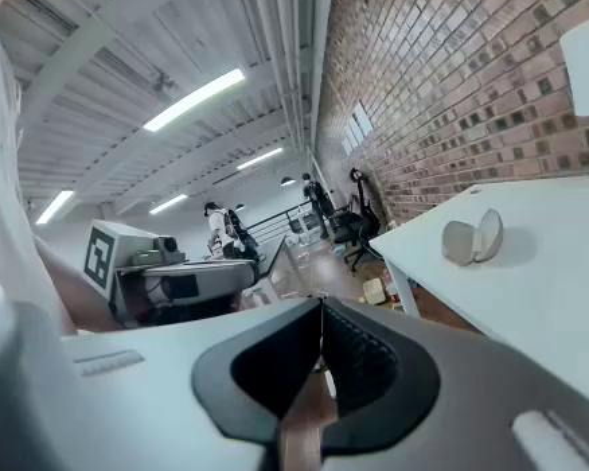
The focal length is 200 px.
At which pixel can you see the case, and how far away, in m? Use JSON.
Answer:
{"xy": [472, 237], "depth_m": 0.383}

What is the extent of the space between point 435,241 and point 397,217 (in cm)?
155.1

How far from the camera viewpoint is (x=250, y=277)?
18.6cm

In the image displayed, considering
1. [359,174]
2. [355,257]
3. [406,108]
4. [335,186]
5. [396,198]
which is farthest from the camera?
[335,186]

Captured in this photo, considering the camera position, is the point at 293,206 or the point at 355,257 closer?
the point at 355,257

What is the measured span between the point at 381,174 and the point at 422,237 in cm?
143.3

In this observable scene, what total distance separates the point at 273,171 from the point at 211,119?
177.4cm

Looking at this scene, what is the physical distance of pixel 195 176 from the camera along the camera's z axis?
443.5 cm

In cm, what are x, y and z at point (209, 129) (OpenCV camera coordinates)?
(-167.6, -193.2, 342.9)

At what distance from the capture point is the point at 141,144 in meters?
2.624

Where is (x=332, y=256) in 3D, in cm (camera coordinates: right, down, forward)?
(60.8, 34.3, 324.1)

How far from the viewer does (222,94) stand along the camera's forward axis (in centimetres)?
230.1

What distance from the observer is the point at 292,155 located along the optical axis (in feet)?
14.504

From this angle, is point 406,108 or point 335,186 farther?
point 335,186

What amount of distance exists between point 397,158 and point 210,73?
244.3 cm

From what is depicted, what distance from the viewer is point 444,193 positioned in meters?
0.990

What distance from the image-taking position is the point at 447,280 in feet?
1.126

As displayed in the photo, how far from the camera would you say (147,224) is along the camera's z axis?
184.98 inches
